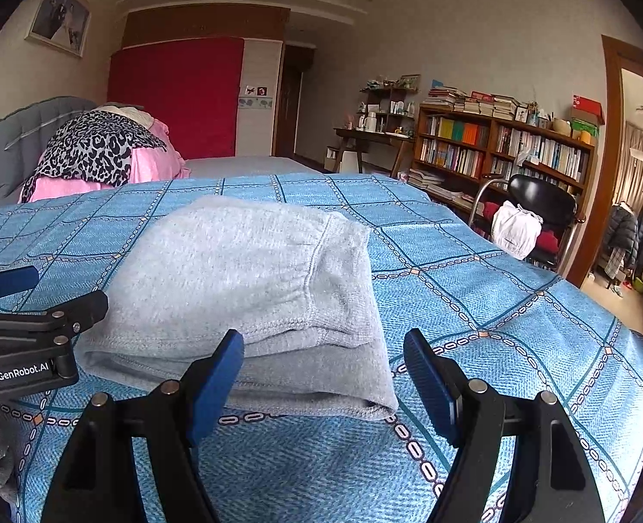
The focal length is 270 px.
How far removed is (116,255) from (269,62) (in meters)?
3.918

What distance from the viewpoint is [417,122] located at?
2158 millimetres

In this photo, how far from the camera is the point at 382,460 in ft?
0.358

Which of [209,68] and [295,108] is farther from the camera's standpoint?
[295,108]

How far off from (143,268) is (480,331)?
0.306 metres

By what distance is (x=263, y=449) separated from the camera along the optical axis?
4.65 inches

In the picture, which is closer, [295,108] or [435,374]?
[435,374]

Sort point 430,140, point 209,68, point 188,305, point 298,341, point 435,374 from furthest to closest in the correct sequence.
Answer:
point 209,68 → point 430,140 → point 188,305 → point 298,341 → point 435,374

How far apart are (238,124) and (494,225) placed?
3358mm

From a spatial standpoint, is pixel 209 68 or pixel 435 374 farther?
pixel 209 68

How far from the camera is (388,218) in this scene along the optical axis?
19.02 inches

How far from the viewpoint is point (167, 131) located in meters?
1.871

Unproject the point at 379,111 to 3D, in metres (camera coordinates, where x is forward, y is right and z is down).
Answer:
(2.794, 0.704, -1.810)

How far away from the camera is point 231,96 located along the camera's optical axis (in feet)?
9.109

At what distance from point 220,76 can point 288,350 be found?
3.639m

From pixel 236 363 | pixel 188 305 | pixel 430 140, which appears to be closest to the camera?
pixel 236 363

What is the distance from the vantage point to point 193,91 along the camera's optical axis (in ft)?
8.351

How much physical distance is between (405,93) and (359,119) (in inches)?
26.83

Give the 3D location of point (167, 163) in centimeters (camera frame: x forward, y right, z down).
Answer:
(113.7, -79.2, -50.9)

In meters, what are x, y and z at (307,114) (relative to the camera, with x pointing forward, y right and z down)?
(4.784, -0.287, -2.961)

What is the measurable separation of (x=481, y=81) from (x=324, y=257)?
2405 millimetres

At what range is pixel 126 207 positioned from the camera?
420mm

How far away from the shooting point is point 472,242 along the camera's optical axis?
1.349 feet
